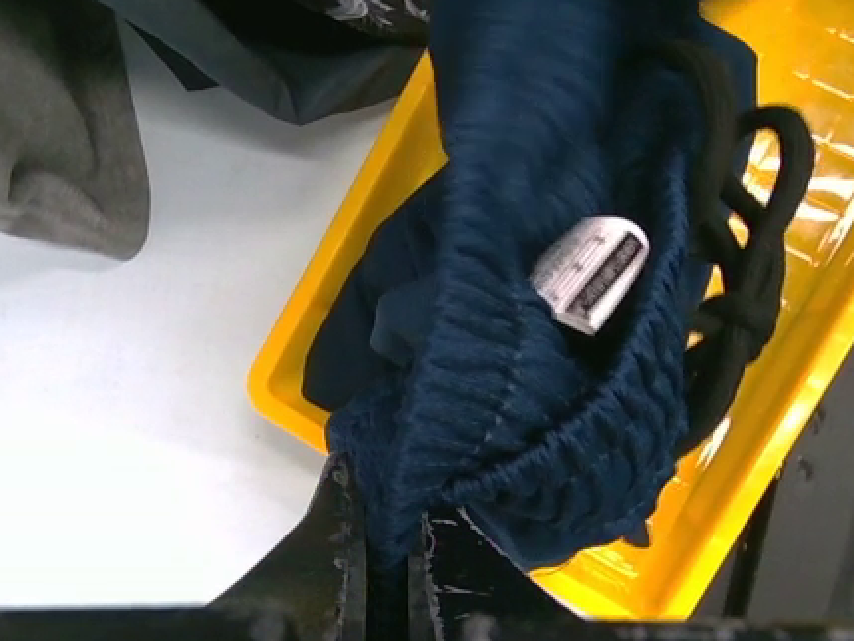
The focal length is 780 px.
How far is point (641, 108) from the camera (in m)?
0.16
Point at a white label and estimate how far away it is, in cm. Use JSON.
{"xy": [590, 267], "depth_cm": 13.7}
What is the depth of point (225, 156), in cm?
47.5
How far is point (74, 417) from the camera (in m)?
0.49
